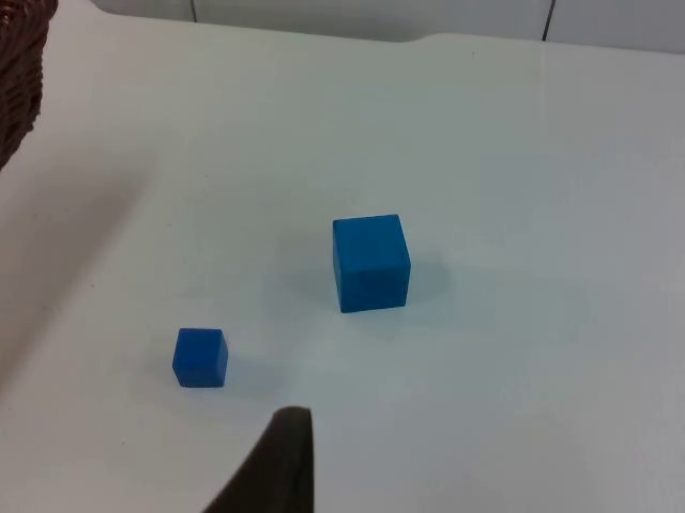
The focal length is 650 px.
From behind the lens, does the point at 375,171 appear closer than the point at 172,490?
No

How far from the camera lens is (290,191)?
0.57 metres

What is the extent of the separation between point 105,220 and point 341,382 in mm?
255

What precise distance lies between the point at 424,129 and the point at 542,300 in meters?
0.22

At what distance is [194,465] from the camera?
40.9 centimetres

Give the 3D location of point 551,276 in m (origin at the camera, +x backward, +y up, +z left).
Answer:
(-0.505, 0.000, -0.162)

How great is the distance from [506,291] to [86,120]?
43.4 centimetres

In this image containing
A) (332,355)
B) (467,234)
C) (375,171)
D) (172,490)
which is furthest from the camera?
(375,171)

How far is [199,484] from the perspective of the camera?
1.315 ft

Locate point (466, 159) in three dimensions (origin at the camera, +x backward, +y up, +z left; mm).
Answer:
(-597, 106, -114)

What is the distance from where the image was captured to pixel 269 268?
514mm

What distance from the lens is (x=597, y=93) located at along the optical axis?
660 mm

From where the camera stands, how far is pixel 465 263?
51.5 centimetres

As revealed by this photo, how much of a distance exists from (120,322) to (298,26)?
44.0cm

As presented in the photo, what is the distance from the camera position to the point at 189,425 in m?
0.43

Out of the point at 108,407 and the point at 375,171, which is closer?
the point at 108,407

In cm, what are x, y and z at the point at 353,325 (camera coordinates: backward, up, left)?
(-47.7, -3.7, -0.9)

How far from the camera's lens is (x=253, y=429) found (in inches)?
16.70

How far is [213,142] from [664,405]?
43.5 centimetres

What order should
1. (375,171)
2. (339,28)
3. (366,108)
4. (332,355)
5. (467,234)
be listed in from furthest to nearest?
(339,28)
(366,108)
(375,171)
(467,234)
(332,355)

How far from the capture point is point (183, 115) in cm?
64.6

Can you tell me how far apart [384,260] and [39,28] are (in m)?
0.25

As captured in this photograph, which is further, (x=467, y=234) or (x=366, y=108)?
(x=366, y=108)
